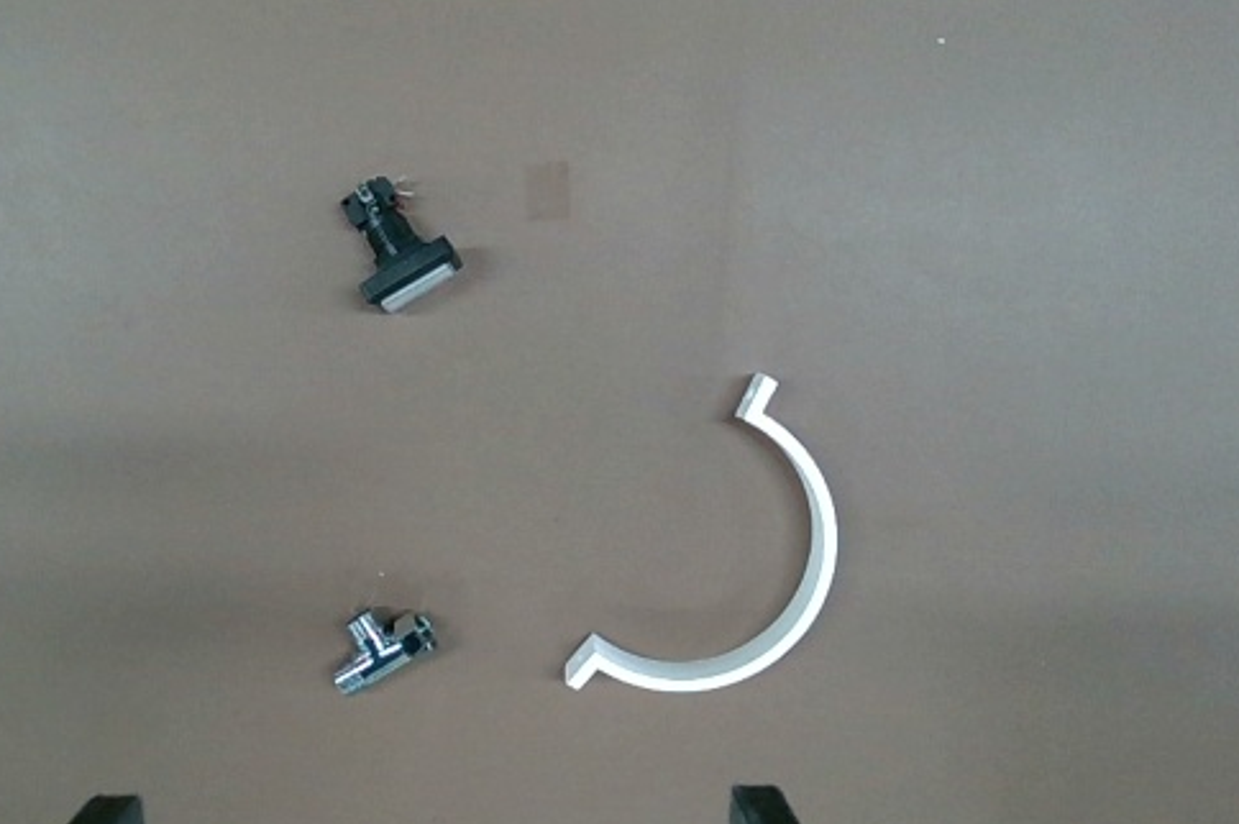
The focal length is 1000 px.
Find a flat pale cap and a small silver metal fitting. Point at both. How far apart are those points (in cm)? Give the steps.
Flat pale cap: pixel (398, 257), depth ≈ 49.9 cm
Small silver metal fitting: pixel (382, 648), depth ≈ 53.4 cm
Offset in the image plane ≈ 20.4 cm
Depth offset = 53.4 - 49.9 = 3.5 cm
Total distance = sqrt(offset in the image plane^2 + depth offset^2) = sqrt(20.4^2 + 3.5^2) = 20.7 cm
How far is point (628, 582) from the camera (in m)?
0.54
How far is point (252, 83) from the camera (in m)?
0.52
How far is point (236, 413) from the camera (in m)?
0.54
